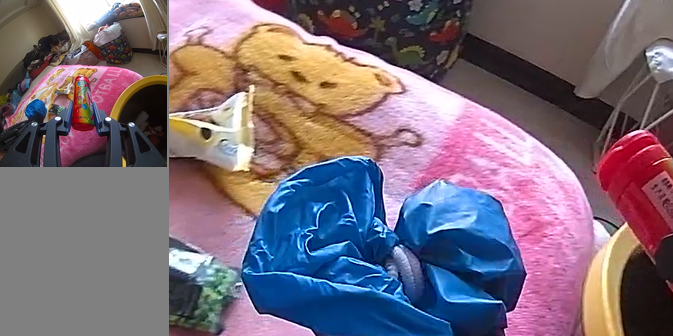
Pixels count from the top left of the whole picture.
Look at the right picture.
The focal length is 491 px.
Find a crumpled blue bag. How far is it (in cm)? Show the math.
Position in the image: (366, 260)
Edge pixels: (242, 262), (496, 335)
Size in pixels = √((496 − 242)² + (335 − 262)²) = 264 px
Physical size ≈ 5.4 cm
Depth = focal length × physical size / size in pixels = 491 × 5.4 / 264 = 10.0 cm
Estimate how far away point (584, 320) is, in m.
0.28
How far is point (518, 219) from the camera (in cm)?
34.8
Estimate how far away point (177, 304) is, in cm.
20.5
